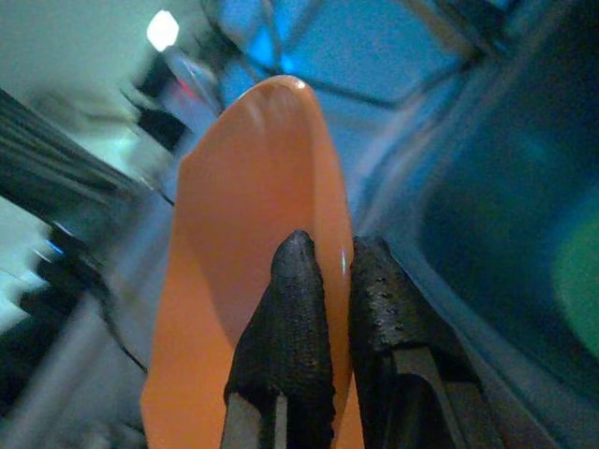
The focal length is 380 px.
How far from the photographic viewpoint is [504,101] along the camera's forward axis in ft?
1.227

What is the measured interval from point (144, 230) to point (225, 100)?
0.188 metres

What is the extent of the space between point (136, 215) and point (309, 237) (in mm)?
413

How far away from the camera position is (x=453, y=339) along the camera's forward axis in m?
0.064

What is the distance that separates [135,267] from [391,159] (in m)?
0.354

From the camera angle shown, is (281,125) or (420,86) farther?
(420,86)

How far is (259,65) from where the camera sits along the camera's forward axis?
0.430 m

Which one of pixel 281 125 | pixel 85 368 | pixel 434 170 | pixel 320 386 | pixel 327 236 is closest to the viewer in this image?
pixel 320 386

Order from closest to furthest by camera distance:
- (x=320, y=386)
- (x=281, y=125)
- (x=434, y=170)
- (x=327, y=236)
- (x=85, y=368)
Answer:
(x=320, y=386) < (x=327, y=236) < (x=281, y=125) < (x=434, y=170) < (x=85, y=368)

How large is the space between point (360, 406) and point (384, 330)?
0.015 meters

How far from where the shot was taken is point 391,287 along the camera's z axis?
7.0cm

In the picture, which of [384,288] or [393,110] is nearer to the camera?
[384,288]

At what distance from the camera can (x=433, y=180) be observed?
38.4 cm

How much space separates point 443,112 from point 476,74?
0.051m

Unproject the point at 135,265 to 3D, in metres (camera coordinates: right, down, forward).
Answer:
(-0.216, 0.052, 0.485)

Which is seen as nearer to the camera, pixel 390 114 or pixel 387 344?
pixel 387 344

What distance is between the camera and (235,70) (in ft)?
1.412

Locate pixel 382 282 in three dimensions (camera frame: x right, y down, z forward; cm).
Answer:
(1.5, 1.1, 7.1)

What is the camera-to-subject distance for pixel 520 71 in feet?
1.207

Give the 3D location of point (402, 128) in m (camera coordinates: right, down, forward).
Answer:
(0.122, -0.117, 0.460)

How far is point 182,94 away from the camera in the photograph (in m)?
0.468

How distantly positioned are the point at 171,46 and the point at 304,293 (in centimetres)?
46.6

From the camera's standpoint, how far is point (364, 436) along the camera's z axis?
65 millimetres
